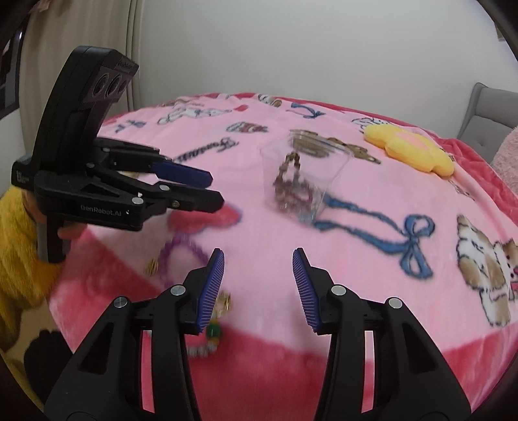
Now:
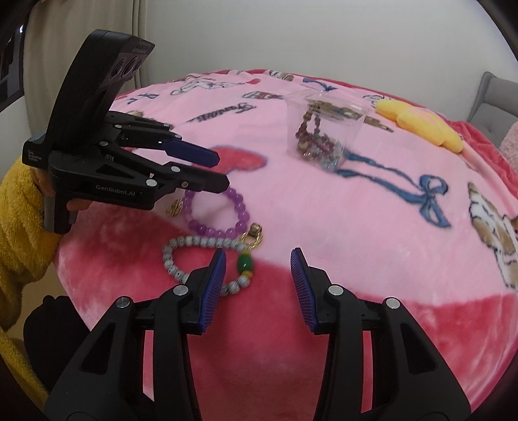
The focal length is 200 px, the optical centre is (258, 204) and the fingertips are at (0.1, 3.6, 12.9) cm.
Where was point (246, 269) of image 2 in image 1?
[214, 336]
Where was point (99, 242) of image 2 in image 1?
[86, 292]
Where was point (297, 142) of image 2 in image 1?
[274, 193]
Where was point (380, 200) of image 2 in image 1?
[357, 257]
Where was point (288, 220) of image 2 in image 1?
[259, 286]
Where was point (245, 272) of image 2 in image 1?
[213, 338]
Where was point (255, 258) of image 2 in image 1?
[224, 326]
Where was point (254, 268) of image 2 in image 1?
[222, 336]
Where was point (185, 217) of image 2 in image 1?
[161, 277]
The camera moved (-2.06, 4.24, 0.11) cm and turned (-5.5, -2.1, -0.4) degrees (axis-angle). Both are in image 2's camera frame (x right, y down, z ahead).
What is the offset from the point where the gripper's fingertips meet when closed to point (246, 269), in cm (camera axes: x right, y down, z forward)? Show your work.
In image 1: (214, 336)
Lens distortion: too large to triangulate
Depth by eye: about 13.3 cm
Right of the camera: about -0.8 cm
Down from the camera: about 4.5 cm
From the fingertips = (right, down, depth) - fingertips = (-0.8, 4.5, 13.3) - (0.1, 3.6, 12.9) = (-0.9, 0.9, 0.4) cm
Between the fingers? yes
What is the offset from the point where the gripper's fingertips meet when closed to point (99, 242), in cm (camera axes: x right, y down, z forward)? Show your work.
In image 1: (86, 292)
Lens distortion: too large to triangulate
Depth by eye: about 15.0 cm
Right of the camera: about -15.8 cm
Down from the camera: about 3.7 cm
From the fingertips = (right, down, depth) - fingertips = (-15.8, 3.7, 15.0) - (0.1, 3.6, 12.9) = (-15.9, 0.1, 2.1) cm
Between the fingers? no
